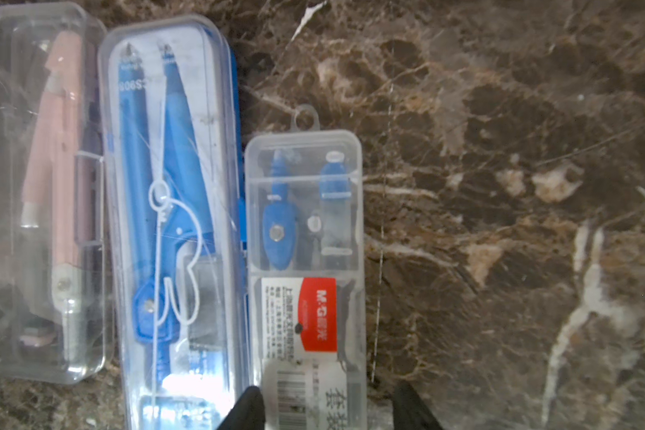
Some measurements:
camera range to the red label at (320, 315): 9cm.
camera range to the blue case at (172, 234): 10cm.
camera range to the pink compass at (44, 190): 11cm.
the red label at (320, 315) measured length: 2cm.
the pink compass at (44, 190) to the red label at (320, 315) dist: 12cm.
